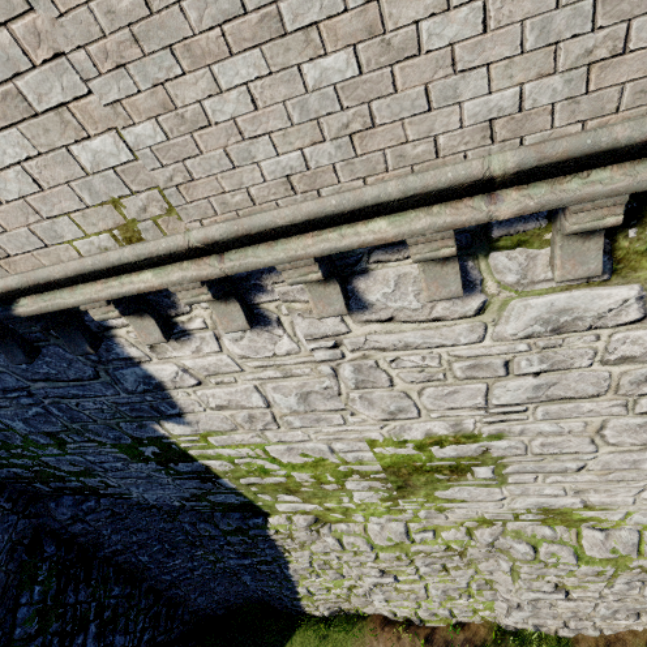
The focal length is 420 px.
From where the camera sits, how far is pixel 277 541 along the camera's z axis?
10.00m

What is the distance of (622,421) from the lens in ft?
16.1

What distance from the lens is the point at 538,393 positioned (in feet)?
15.3

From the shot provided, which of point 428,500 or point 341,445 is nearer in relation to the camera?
point 341,445

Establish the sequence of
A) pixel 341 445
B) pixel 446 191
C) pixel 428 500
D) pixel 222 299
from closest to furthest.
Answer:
pixel 446 191 → pixel 222 299 → pixel 341 445 → pixel 428 500

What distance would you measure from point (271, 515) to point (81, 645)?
6.13 m

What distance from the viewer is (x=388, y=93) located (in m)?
2.09

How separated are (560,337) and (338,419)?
2.94 m

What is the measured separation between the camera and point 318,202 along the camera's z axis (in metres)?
2.55

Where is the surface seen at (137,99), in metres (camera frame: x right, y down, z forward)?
(-0.98, -1.18, 2.27)

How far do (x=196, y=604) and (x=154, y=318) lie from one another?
12.4 m

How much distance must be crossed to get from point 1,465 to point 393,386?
8894 mm

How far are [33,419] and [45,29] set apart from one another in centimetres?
660

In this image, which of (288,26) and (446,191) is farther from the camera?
(446,191)

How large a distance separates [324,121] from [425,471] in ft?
19.2

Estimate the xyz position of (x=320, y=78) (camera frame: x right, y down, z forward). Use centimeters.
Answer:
(-1, -119, 208)

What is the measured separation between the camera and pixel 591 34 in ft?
5.93

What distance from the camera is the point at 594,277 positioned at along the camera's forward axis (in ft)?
10.3

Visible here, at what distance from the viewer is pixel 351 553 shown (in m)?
9.62

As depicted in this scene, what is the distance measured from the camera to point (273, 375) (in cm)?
503

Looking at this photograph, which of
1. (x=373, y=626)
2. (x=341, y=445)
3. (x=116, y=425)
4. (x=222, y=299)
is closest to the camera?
(x=222, y=299)

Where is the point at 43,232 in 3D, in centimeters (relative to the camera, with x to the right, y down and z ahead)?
(-200, -64, 307)

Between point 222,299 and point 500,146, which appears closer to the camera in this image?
point 500,146
